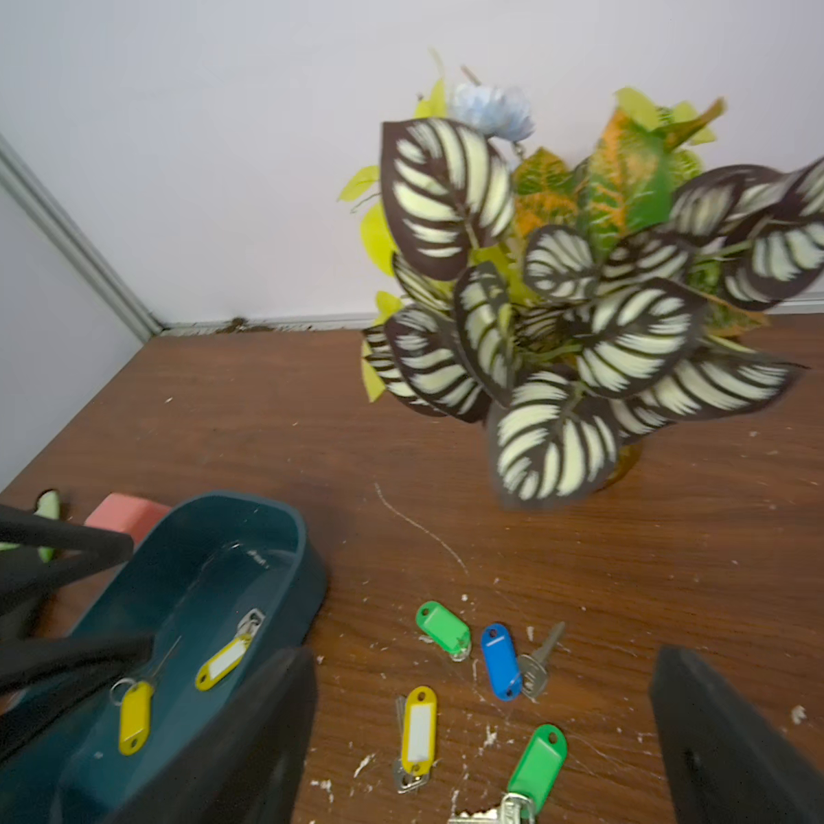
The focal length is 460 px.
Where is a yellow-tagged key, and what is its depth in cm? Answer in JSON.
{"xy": [423, 708], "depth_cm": 32.4}
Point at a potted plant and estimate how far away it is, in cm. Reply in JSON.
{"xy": [588, 281], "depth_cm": 18.1}
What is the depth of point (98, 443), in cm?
65.8
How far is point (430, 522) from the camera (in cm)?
42.9
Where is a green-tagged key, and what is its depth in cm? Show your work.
Position in the image: (441, 625)
Edge pixels: (421, 606), (469, 651)
Apparent size = √((469 − 421)² + (651 − 606)²) = 66 px
Real size ≈ 5.1 cm
Depth = focal length × real size ÷ apparent size = 460 × 5.1 ÷ 66 = 35.5 cm
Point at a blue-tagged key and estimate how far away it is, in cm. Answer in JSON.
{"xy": [496, 642], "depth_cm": 33.8}
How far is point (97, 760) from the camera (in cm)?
35.1
